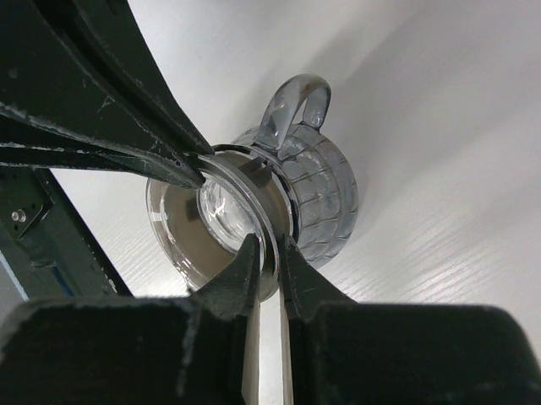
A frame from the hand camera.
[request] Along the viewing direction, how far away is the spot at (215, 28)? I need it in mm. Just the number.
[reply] 254
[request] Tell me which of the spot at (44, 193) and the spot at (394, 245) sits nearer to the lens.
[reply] spot at (394, 245)
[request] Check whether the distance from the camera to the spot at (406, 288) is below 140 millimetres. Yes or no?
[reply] no
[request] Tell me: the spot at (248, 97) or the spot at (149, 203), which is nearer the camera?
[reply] spot at (149, 203)
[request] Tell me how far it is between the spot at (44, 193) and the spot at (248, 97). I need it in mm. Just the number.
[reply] 246
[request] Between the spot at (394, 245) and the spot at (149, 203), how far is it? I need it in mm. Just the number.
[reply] 160
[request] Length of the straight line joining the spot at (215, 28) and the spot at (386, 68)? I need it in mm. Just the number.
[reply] 135
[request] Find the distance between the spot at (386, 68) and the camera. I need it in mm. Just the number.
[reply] 215
